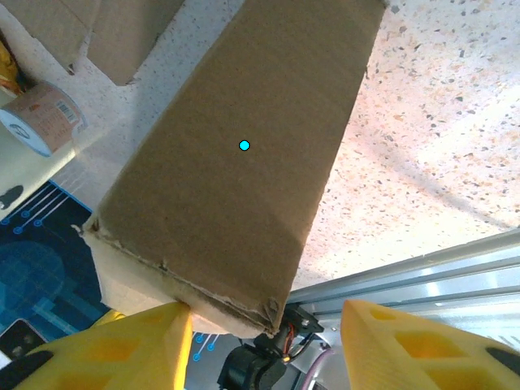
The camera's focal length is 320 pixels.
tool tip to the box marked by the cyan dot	50 mm
